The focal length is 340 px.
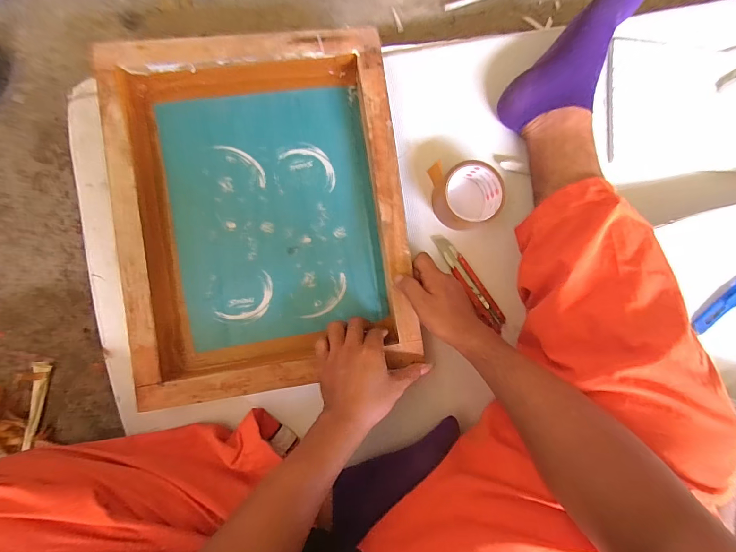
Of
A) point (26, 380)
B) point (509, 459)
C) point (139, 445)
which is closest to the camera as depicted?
point (509, 459)

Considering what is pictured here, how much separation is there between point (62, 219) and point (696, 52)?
1056mm

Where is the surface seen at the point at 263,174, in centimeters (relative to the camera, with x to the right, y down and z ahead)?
(-14.9, -14.4, 48.8)

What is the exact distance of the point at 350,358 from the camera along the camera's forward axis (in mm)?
419

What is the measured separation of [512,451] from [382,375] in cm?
17.3

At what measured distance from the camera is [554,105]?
0.48m

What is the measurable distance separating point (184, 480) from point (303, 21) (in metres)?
0.70

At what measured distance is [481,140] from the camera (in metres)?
0.53

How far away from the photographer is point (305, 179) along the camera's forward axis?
49.2 cm

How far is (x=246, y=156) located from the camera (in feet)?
1.59

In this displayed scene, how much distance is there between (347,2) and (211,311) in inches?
21.71

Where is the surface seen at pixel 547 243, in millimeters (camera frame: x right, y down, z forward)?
(235, -42, 448)

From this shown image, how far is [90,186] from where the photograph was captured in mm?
454

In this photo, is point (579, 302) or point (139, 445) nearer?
point (579, 302)

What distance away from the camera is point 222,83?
1.509 ft

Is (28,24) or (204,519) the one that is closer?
(204,519)

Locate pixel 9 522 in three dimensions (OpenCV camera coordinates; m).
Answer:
(-0.343, 0.236, 0.328)

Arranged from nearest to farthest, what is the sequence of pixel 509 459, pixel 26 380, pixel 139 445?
pixel 509 459 → pixel 139 445 → pixel 26 380

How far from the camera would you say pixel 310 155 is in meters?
0.50

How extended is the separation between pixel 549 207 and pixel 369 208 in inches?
9.72

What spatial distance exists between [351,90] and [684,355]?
0.52 m

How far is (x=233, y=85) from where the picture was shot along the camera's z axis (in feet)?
1.52
